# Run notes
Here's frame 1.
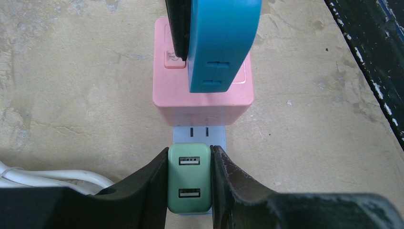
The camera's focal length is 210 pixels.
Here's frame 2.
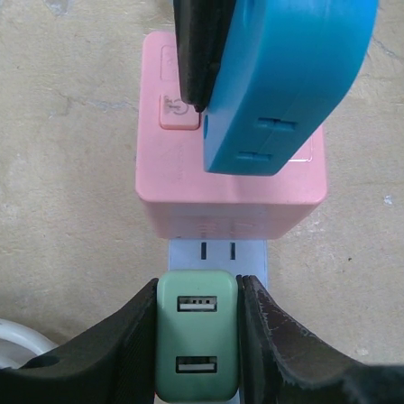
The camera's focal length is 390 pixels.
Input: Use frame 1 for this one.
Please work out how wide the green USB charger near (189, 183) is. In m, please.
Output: 0.024 m
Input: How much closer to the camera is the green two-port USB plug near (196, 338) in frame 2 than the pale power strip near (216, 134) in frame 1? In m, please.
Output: 0.051 m
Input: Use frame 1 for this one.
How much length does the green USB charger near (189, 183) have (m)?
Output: 0.039 m
